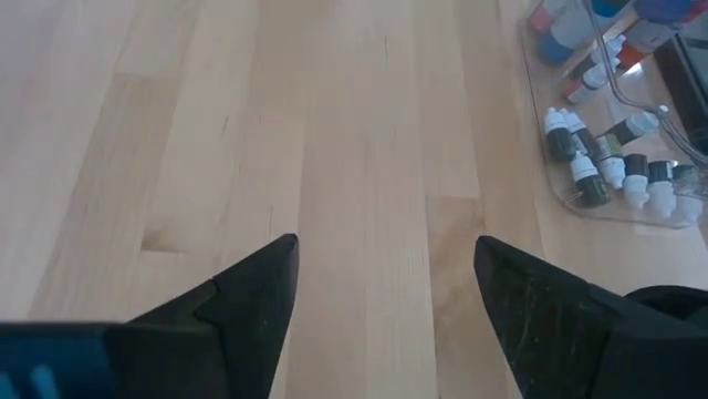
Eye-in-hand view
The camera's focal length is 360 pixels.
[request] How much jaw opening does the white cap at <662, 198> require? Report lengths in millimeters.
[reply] 22 millimeters.
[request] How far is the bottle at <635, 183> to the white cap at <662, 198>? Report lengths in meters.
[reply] 0.025 meters.
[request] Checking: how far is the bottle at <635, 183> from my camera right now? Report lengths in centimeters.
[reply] 29.2 centimeters.
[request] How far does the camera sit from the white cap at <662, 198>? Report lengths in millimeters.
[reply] 292 millimeters.
